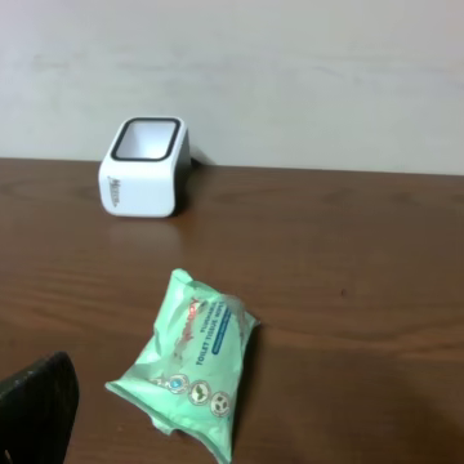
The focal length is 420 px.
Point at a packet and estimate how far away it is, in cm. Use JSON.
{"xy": [179, 382], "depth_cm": 24.3}
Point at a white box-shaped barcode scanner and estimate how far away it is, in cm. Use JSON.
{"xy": [147, 161], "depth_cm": 46.4}
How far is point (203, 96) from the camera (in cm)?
56.1
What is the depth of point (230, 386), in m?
0.255
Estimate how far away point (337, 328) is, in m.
0.330
